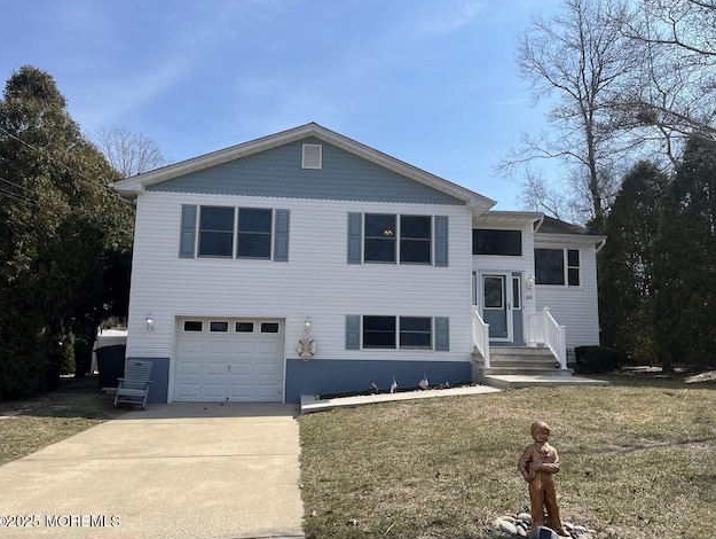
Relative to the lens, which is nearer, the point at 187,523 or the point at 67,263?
the point at 187,523

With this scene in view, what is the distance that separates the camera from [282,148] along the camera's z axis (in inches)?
561

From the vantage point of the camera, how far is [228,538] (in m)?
4.57

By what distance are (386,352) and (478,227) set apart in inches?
184

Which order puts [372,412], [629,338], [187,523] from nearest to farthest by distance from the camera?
[187,523] → [372,412] → [629,338]

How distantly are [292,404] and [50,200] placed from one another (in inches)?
294

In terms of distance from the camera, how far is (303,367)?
13705 millimetres

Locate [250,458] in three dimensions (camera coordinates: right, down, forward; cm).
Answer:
(-145, 254, 760)

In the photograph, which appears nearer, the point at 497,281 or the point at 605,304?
the point at 497,281

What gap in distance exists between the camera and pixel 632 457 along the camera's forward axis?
20.4 feet

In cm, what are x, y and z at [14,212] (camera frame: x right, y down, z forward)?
(-769, -127, 1263)

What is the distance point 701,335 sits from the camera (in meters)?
14.9

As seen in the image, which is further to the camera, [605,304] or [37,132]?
[605,304]

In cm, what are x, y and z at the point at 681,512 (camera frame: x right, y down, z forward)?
(264, 198, 458)

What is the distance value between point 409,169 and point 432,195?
92 centimetres

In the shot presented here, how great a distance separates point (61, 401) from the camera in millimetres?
12478

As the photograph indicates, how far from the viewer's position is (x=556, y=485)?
5297mm

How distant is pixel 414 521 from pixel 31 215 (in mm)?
11940

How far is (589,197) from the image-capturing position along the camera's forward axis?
29623 mm

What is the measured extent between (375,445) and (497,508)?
310cm

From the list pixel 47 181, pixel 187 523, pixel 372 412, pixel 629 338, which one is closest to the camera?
pixel 187 523

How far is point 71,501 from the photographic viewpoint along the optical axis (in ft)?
18.2

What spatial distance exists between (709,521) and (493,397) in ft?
21.3
